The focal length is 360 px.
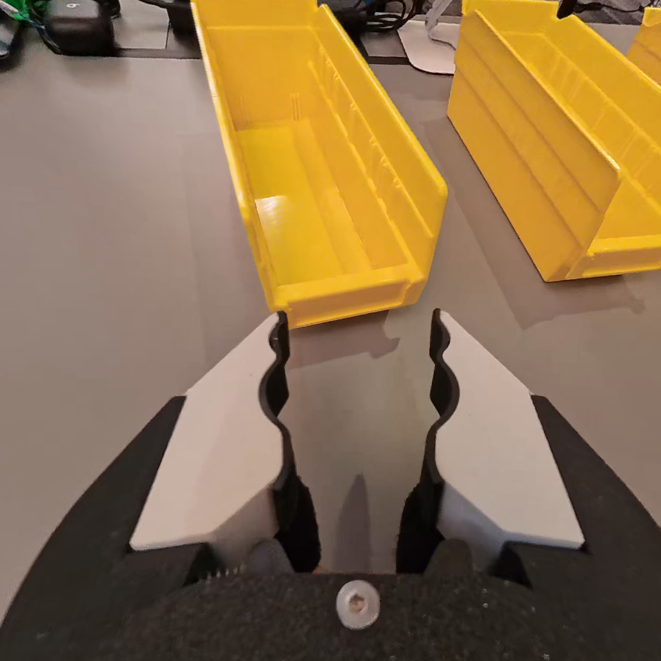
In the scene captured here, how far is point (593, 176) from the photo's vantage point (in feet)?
0.734

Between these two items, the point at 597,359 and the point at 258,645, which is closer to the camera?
the point at 258,645

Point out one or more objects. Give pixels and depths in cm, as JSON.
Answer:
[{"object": "smooth matt grey tabletop", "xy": [73, 248], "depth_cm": 29.7}]

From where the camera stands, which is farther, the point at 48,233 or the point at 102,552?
the point at 48,233

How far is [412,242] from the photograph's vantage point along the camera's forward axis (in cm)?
22.6

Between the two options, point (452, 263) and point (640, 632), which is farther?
point (452, 263)

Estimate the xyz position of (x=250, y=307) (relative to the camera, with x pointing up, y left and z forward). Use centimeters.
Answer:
(1.6, 5.6, 27.0)

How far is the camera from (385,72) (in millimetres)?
489

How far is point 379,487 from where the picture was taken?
200mm

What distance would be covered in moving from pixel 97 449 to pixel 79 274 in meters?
0.136

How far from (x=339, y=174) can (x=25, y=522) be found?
321mm

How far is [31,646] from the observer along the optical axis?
1.98 inches

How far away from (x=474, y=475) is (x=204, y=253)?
0.906 ft

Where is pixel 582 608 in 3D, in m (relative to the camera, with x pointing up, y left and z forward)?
(-0.041, -0.037, 0.047)

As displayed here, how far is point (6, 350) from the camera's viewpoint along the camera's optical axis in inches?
9.69

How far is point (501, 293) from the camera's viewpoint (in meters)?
0.284

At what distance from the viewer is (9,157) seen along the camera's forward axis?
35.5 cm
